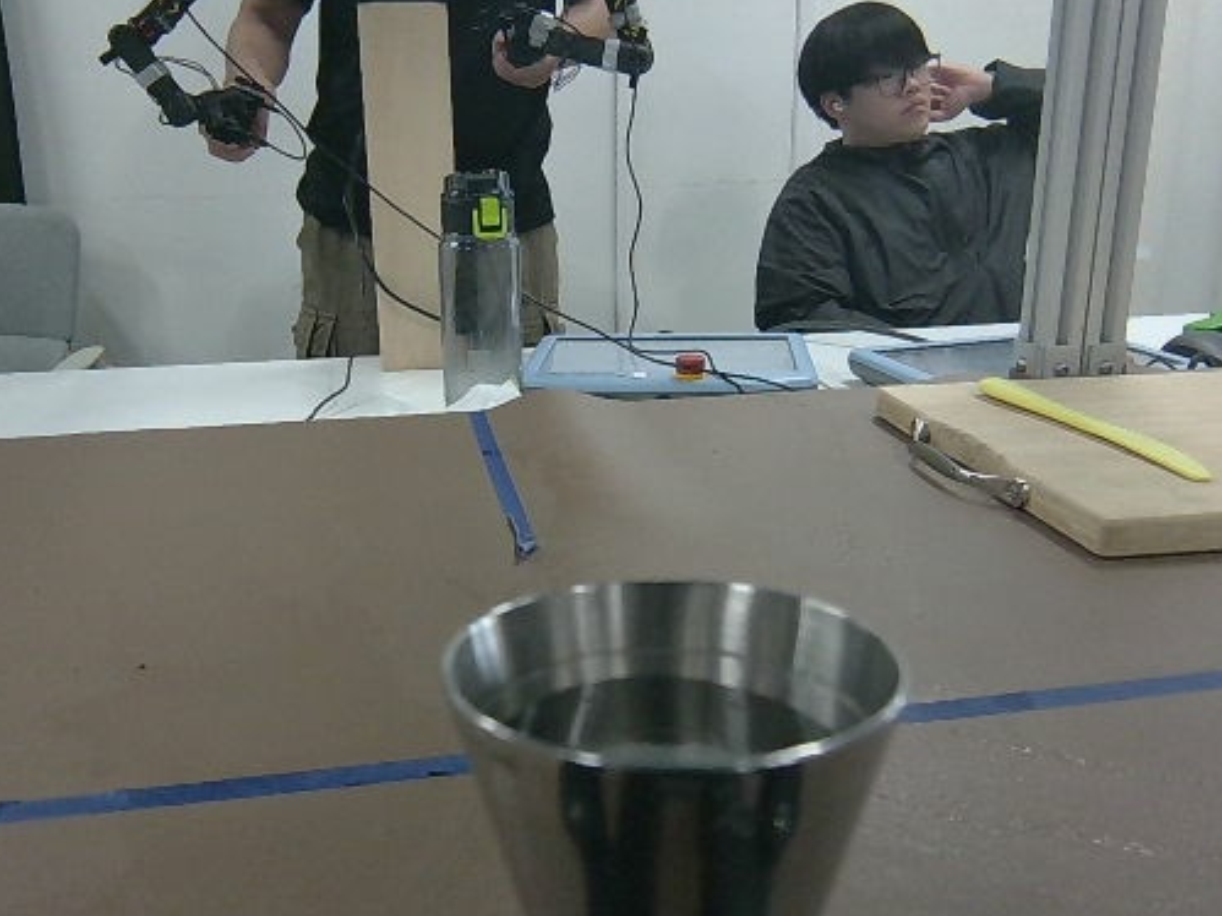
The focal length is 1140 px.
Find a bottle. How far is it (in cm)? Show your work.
Pixel: (481, 251)
Edges: (476, 172), (482, 382)
Size in the image = sqrt((482 - 476)^2 + (382 - 172)^2) = 210 px
Physical size ≈ 17.3 cm
Distance = focal length * physical size / size in the image = 1140 * 17.3 / 210 = 93.9 cm
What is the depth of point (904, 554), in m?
0.48
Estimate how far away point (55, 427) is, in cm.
109.2
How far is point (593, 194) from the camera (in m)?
2.60
